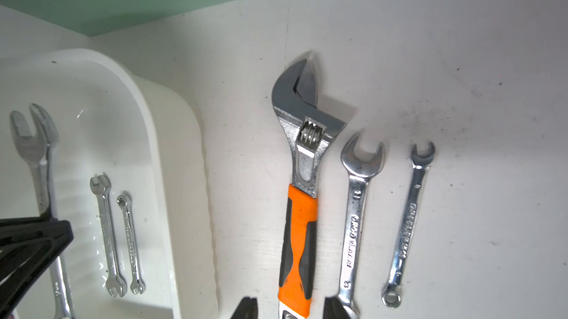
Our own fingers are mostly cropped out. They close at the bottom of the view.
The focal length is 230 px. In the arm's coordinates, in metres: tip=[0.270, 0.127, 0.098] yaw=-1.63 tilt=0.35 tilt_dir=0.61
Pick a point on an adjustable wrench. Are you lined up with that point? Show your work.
Adjustable wrench: at (298, 194)
Where the gripper would land: (309, 230)
Error right in the picture ≈ -0.010 m
Error up in the picture ≈ 0.025 m
Picture right, in the arm's axes = (cos(yaw), sin(yaw)) = (cos(-1.63), sin(-1.63)) = (-0.059, -0.998)
Picture up, in the arm's axes = (-sin(yaw), cos(yaw)) = (0.998, -0.059)
Move = error right × picture right + error up × picture up = -0.010 × (-0.059, -0.998) + 0.025 × (0.998, -0.059) = (0.026, 0.009) m
New position = tip + move = (0.270, 0.127) + (0.026, 0.009) = (0.296, 0.136) m
Distance to move = √(0.026² + 0.009²) = 0.028 m
Lined up (within 0.02 m)? 0.028 ≥ 0.02, so no
